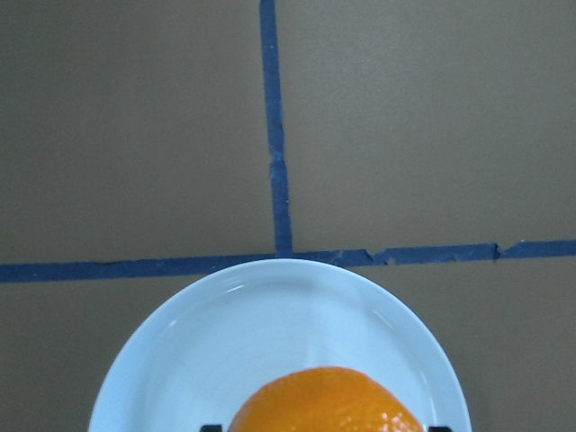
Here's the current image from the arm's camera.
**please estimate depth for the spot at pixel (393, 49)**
25.9 centimeters

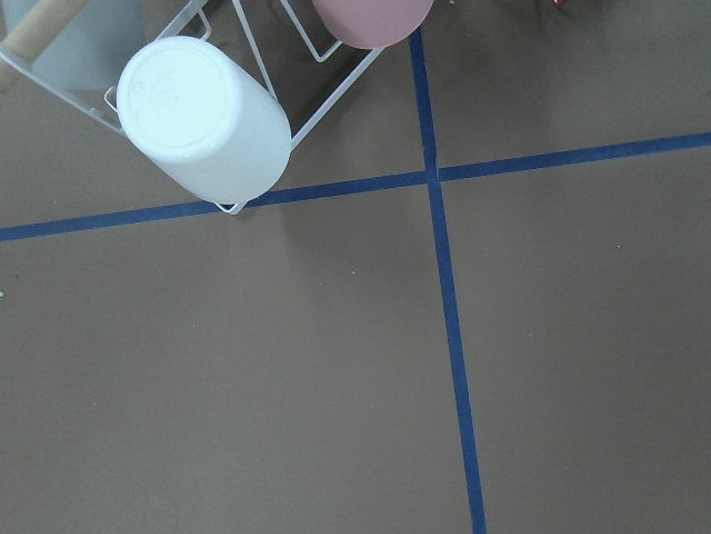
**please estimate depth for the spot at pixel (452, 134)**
38.2 centimeters

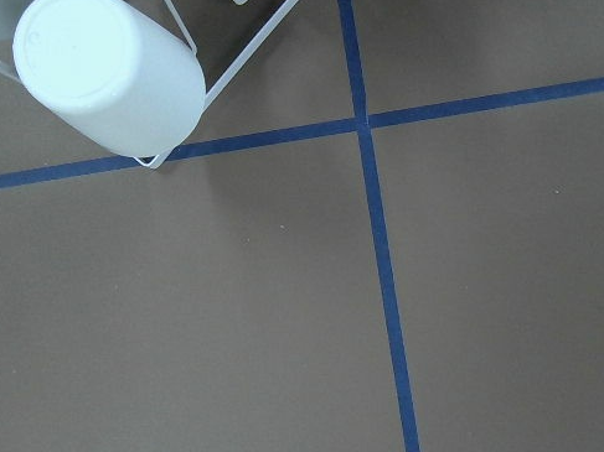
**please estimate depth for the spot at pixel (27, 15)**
25.7 centimeters

